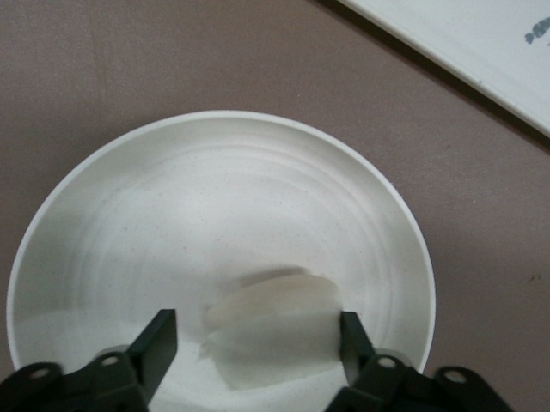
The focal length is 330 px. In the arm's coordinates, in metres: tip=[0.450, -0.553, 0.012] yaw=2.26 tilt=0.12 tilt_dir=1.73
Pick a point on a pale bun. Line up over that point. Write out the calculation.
Pale bun: pixel (271, 318)
Spot straight below the gripper: (256, 335)
Gap right in the image ≈ 0.007 m
Gap up in the image ≈ 0.019 m
Image right, in the arm's axes = (cos(yaw), sin(yaw)) = (cos(2.26), sin(2.26)) = (-0.636, 0.772)
Image up, in the arm's axes = (-sin(yaw), cos(yaw)) = (-0.772, -0.636)
Move = gap right × image right + gap up × image up = 0.007 × (-0.636, 0.772) + 0.019 × (-0.772, -0.636) = (-0.019, -0.007) m
Target = tip + move = (0.450, -0.553) + (-0.019, -0.007) = (0.431, -0.560) m
Length of the move = √((-0.019)² + (-0.007)²) = 0.02025 m
Lined up before moving (within 0.02 m)? 0.02025 ≥ 0.02, so no
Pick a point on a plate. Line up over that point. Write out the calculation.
Plate: pixel (215, 196)
Spot straight below the gripper: (256, 335)
Gap right in the image ≈ -0.018 m
Gap up in the image ≈ 0.068 m
Image right, in the arm's axes = (cos(yaw), sin(yaw)) = (cos(2.26), sin(2.26)) = (-0.636, 0.772)
Image up, in the arm's axes = (-sin(yaw), cos(yaw)) = (-0.772, -0.636)
Move = gap right × image right + gap up × image up = -0.018 × (-0.636, 0.772) + 0.068 × (-0.772, -0.636) = (-0.041, -0.057) m
Target = tip + move = (0.450, -0.553) + (-0.041, -0.057) = (0.409, -0.610) m
Length of the move = √((-0.041)² + (-0.057)²) = 0.070 m
Lined up before moving (within 0.02 m)? 0.070 ≥ 0.02, so no
